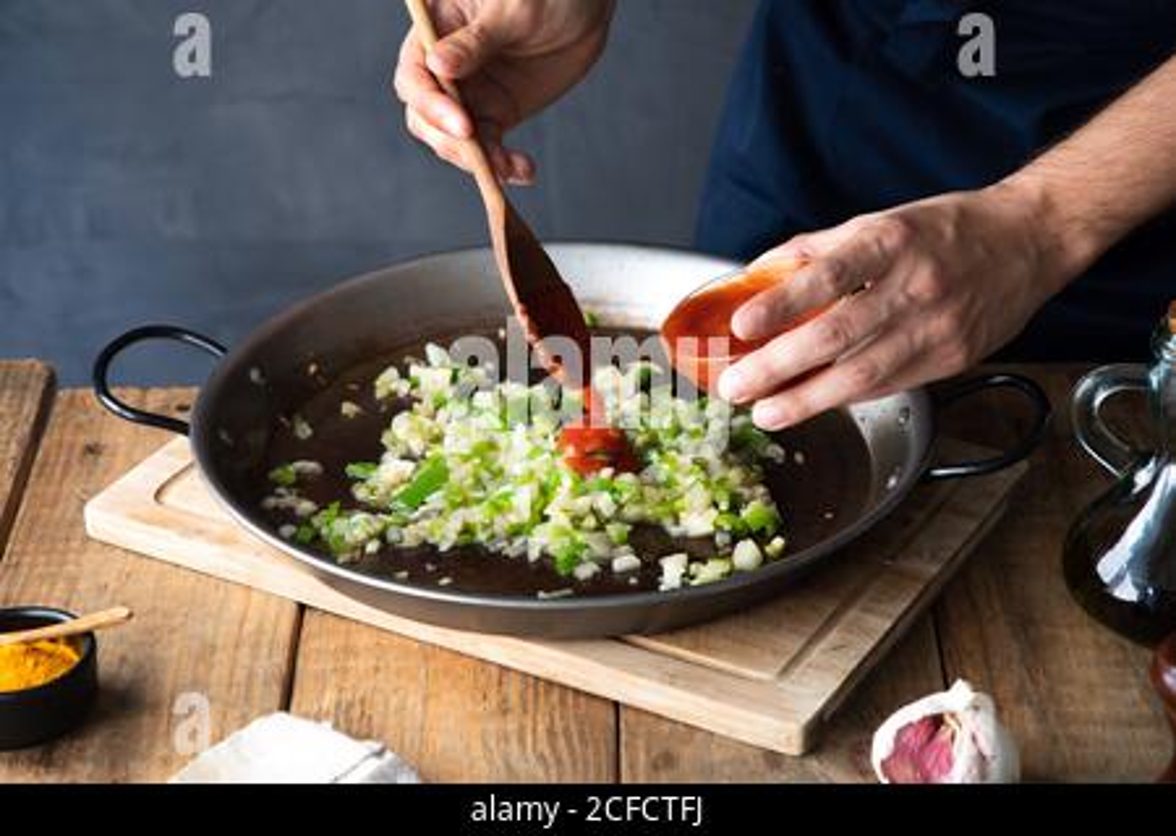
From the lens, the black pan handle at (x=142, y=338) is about 127 centimeters away.
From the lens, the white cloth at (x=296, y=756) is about 108 centimeters away.
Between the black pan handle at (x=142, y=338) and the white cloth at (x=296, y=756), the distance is 27 centimeters.
